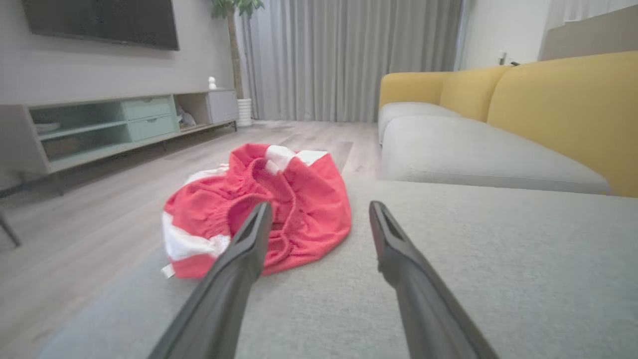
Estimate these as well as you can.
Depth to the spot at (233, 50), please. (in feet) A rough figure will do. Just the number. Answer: 10
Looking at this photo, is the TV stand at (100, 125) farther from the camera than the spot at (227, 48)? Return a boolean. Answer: false
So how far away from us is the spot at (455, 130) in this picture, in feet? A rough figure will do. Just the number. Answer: 3
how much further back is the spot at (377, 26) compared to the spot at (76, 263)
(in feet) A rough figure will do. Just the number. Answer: 8
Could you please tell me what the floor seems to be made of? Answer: Light wood or wood-look planks
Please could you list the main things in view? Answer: Crumpled fabric, sofa, TV, low cabinet, curtains, potted plant, gripper fingers
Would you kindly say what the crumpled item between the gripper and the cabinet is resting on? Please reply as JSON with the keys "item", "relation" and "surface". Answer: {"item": "red and white cloth", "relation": "on", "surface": "grey fabric seat"}
